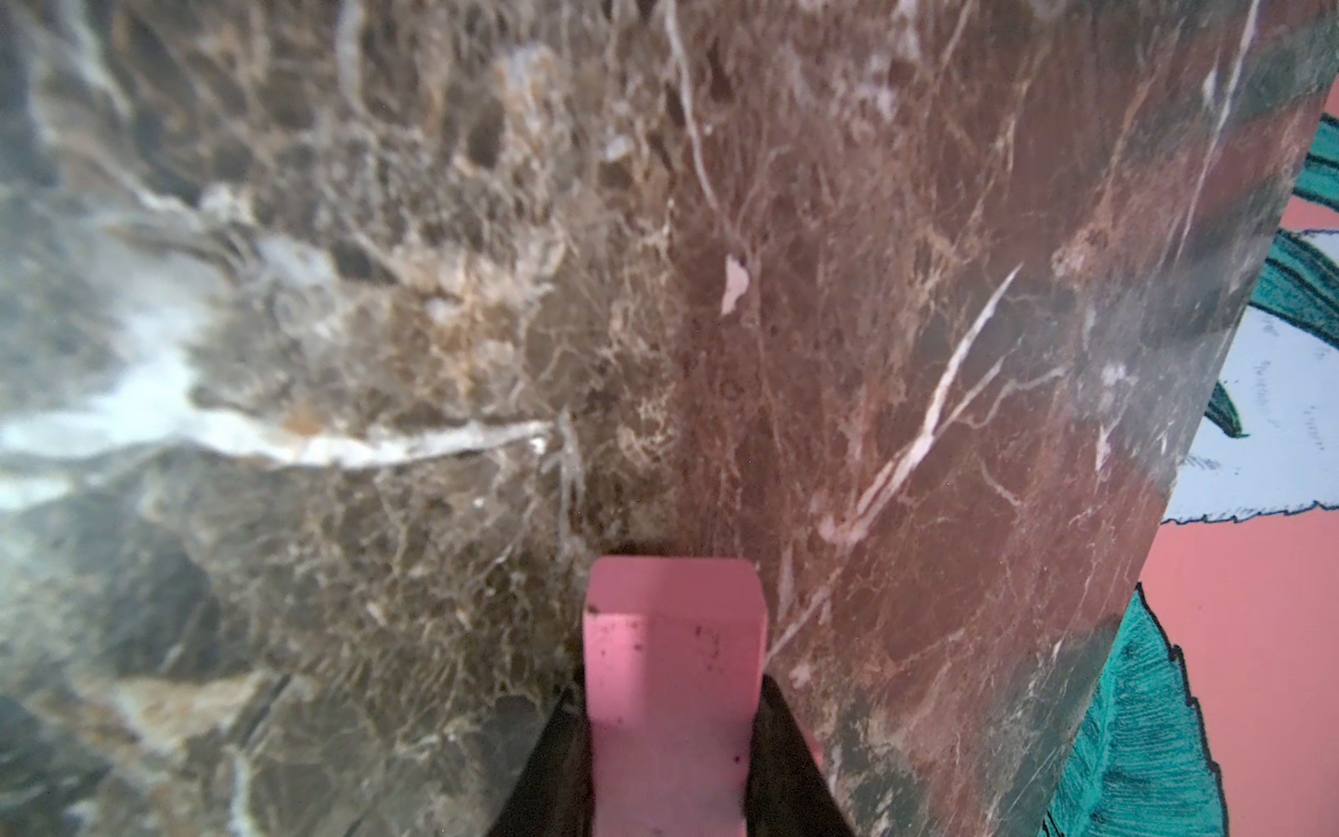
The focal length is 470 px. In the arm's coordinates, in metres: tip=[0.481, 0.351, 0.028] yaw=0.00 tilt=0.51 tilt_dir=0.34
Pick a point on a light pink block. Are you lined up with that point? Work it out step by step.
Light pink block: pixel (674, 637)
Where the gripper would land: (666, 698)
Gap right in the picture ≈ -0.007 m
Gap up in the picture ≈ 0.026 m
Picture right, in the arm's axes = (cos(yaw), sin(yaw)) = (cos(0.00), sin(0.00)) = (1.000, 0.000)
Picture up, in the arm's axes = (-sin(yaw), cos(yaw)) = (0.000, 1.000)
Move = gap right * picture right + gap up * picture up = -0.007 * (1.000, 0.000) + 0.026 * (0.000, 1.000) = (-0.007, 0.026) m
Target = tip + move = (0.481, 0.351) + (-0.007, 0.026) = (0.474, 0.377) m
Length of the move = sqrt((-0.007)^2 + 0.026^2) = 0.027 m
Lined up (within 0.02 m)? 0.027 >= 0.02, so no
